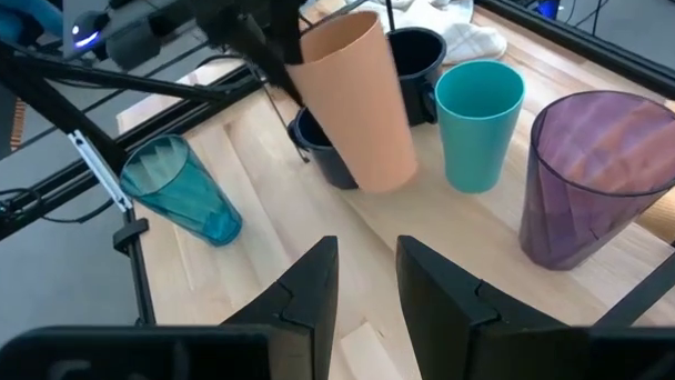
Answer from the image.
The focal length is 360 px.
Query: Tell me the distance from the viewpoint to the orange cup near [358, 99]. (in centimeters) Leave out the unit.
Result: 25.5
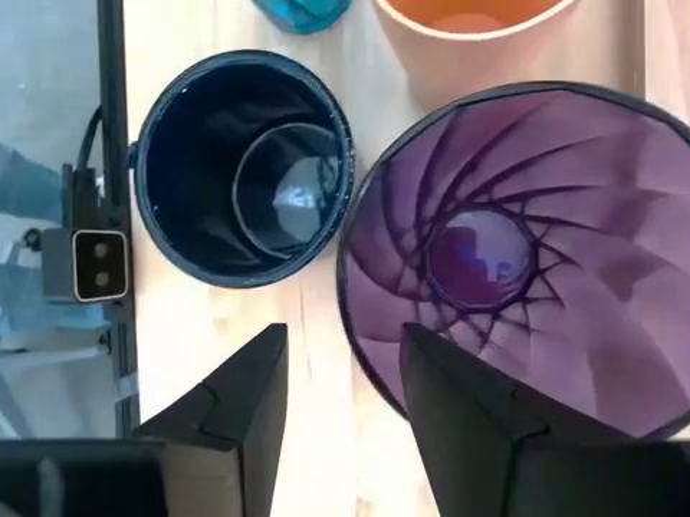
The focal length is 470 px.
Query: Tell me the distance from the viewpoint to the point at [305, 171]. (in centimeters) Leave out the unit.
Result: 27.9
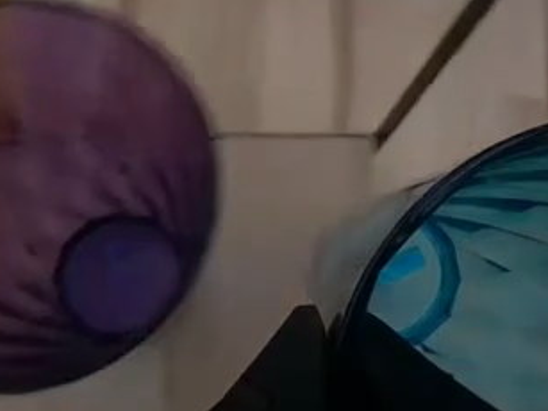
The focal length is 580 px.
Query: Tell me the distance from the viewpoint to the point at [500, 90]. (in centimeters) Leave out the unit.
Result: 37.2
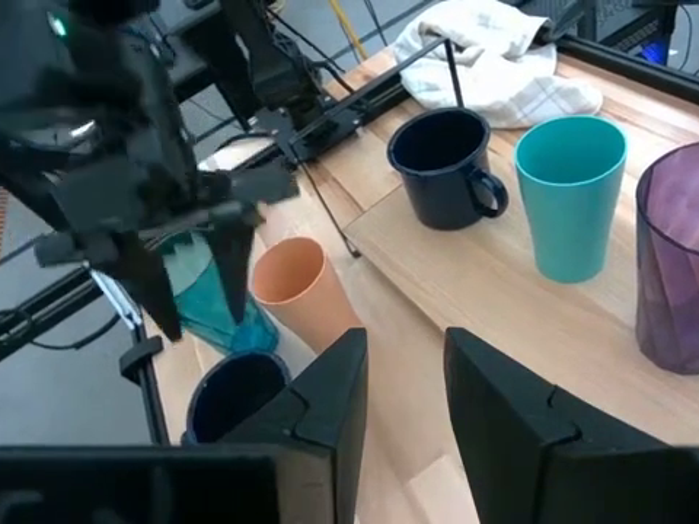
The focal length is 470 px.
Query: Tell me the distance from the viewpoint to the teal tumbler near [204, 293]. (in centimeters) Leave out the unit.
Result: 44.5
